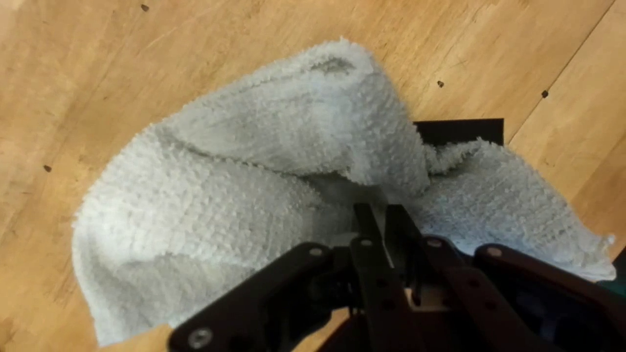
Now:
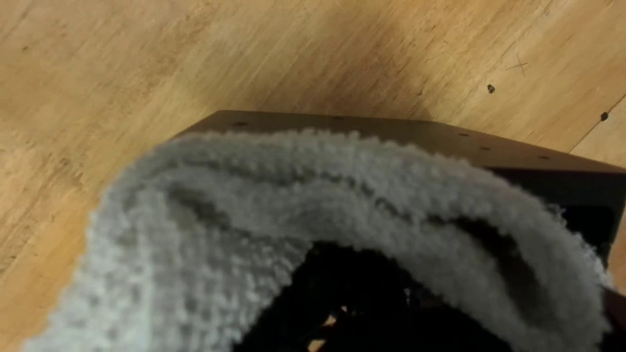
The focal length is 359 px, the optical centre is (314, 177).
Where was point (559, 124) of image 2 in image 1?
[506, 105]
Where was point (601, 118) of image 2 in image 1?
[543, 96]
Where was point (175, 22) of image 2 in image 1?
[200, 67]
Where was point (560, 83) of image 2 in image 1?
[498, 72]
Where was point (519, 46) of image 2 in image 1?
[457, 48]
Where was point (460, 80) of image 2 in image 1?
[414, 81]
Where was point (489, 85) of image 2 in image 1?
[438, 81]
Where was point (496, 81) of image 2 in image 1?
[443, 78]
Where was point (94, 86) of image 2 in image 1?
[149, 117]
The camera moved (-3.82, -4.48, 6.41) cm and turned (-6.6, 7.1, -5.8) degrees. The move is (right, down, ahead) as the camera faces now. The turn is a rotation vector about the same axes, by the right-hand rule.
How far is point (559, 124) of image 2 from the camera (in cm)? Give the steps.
Same point in image 1: (506, 105)
Lens distortion: small
Corrected for the turn = (506, 105) rotated by (6.6, -7.1, 5.8) degrees = (464, 84)
Parallax in x = 464 - 559 = -95 px
Pixels from centre = 464 - 314 = 150 px
Depth = (focal length * move right - pixels from centre * move ahead) / parallax = (359 * (-3.82) - 150 * 6.41) / (-95) = (-1371.38 - 961.5) / (-95) = -2332.88 / (-95) = 24.6 cm
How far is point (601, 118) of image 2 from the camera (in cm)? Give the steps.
Same point in image 1: (543, 96)
Lens distortion: small
Corrected for the turn = (543, 96) rotated by (6.6, -7.1, 5.8) degrees = (499, 79)
Parallax in x = 499 - 601 = -102 px
Pixels from centre = 499 - 314 = 185 px
Depth = (focal length * move right - pixels from centre * move ahead) / parallax = (359 * (-3.82) - 185 * 6.41) / (-102) = (-1371.38 - 1185.85) / (-102) = -2557.23 / (-102) = 25.1 cm
